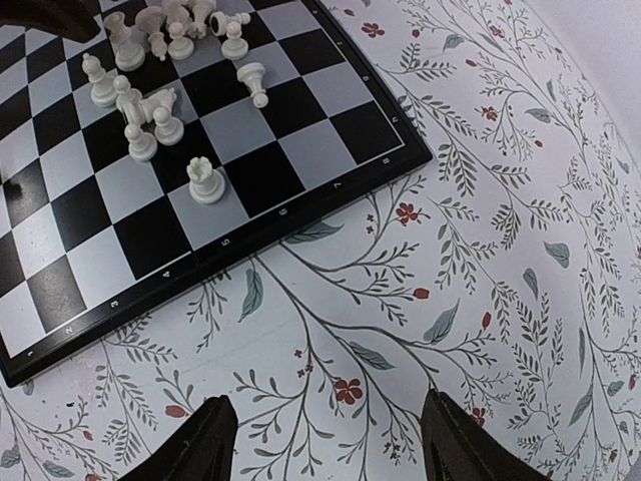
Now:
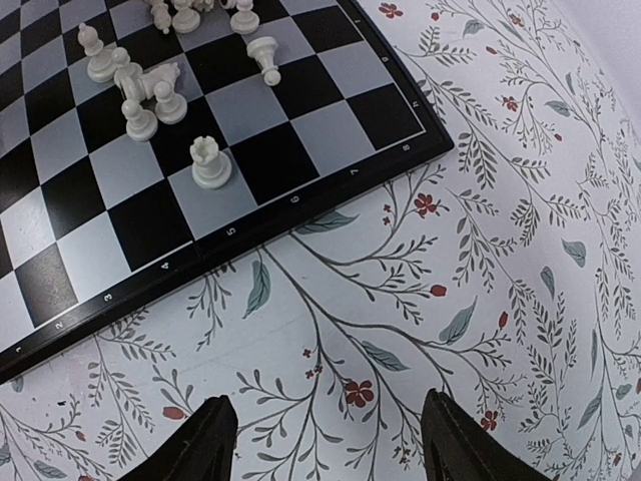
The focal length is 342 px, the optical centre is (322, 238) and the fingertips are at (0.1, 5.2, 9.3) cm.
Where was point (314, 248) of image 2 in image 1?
[303, 256]
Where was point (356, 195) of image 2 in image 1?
[340, 206]
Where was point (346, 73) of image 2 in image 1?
[329, 93]
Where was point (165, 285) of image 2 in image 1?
[167, 292]
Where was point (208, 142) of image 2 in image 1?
[203, 162]
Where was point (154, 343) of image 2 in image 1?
[157, 346]
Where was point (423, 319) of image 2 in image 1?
[407, 320]
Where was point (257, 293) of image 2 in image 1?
[251, 298]
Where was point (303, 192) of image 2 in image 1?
[291, 205]
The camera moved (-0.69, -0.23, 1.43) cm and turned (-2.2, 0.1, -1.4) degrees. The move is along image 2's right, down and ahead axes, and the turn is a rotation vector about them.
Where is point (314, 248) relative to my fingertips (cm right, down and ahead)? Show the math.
In image 1: (303, 256)
Lens distortion: small
With the camera's turn undone = (303, 256) rotated by (2.2, -0.1, 1.4) degrees = (302, 242)
Shift in x = 302 - 314 = -12 px
Pixels from centre = 302 - 322 = -20 px
Depth = (focal length · move right - pixels from centre · move ahead) / shift = (342 · (-0.69) - (-20) · 1.43) / (-12) = (-235.98 - (-28.6)) / (-12) = -207.38 / (-12) = 17.3 cm
Right of the camera = (x - centre x) · depth / focal length = (314 - 322) · 17.3 / 342 = -0.4 cm
Down from the camera = (y - centre y) · depth / focal length = (248 - 238) · 17.3 / 342 = 0.5 cm
Offset = (right, down, depth) - fingertips = (-0.4, 0.5, 17.3) - (0.1, 5.2, 9.3) = (-0.5, -4.7, 8.0) cm
Between the fingers? no
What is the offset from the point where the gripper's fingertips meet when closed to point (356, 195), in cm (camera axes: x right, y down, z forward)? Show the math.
In image 1: (340, 206)
Lens distortion: small
With the camera's turn undone = (340, 206) rotated by (2.2, -0.1, 1.4) degrees = (340, 193)
Shift in x = 340 - 356 = -16 px
Pixels from centre = 340 - 322 = 18 px
Depth = (focal length · move right - pixels from centre · move ahead) / shift = (342 · (-0.69) - 18 · 1.43) / (-16) = (-235.98 - 25.74) / (-16) = -261.72 / (-16) = 16.4 cm
Right of the camera = (x - centre x) · depth / focal length = (356 - 322) · 16.4 / 342 = 1.6 cm
Down from the camera = (y - centre y) · depth / focal length = (195 - 238) · 16.4 / 342 = -2.1 cm
Offset = (right, down, depth) - fingertips = (1.6, -2.1, 16.4) - (0.1, 5.2, 9.3) = (1.5, -7.3, 7.1) cm
Between the fingers? no
